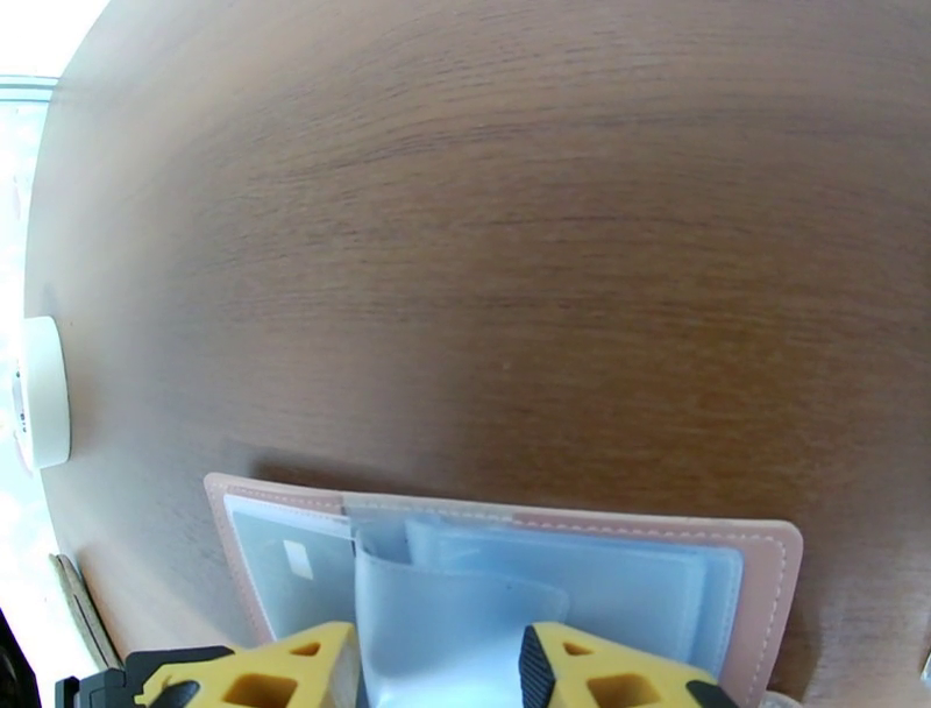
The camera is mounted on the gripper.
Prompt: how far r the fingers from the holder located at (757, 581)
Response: About 5.8 centimeters.

